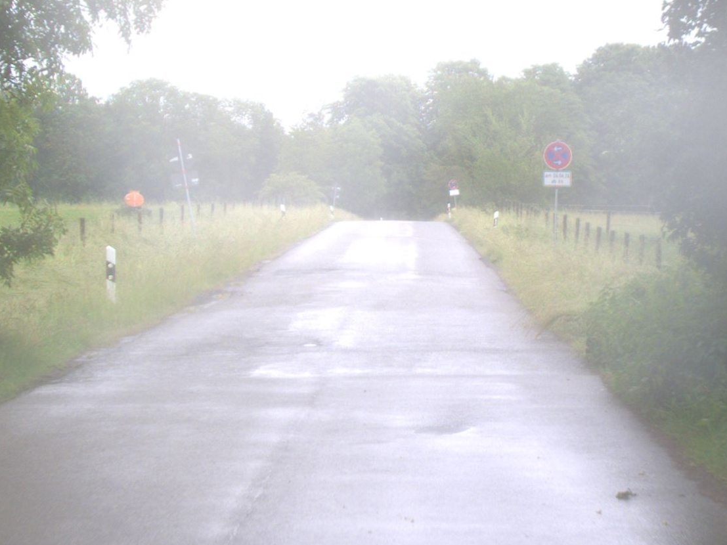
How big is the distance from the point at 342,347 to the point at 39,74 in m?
5.14

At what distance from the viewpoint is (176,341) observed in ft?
83.9

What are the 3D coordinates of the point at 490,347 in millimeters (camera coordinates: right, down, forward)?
(1346, 781, 23836)

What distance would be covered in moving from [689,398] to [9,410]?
210 inches

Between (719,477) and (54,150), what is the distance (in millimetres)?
8760

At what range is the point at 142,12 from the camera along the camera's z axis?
22.0 m

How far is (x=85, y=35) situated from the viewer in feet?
66.5

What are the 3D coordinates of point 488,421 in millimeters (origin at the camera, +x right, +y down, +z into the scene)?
(884, 1046, 15976)

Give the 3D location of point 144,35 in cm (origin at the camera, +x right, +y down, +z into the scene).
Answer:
(-213, -230, 2192)

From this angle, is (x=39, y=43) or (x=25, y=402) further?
(x=39, y=43)

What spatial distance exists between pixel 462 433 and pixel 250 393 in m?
3.79

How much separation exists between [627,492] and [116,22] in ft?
32.8

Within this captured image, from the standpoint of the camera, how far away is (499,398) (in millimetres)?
17714

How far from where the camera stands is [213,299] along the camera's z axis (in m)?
34.7

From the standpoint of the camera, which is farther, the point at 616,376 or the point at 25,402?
the point at 616,376

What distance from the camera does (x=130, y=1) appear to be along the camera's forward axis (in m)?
22.0

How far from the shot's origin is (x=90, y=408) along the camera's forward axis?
56.6ft

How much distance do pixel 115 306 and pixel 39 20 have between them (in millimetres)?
9175

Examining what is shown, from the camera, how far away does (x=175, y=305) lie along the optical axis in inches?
1257

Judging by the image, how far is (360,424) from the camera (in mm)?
15568
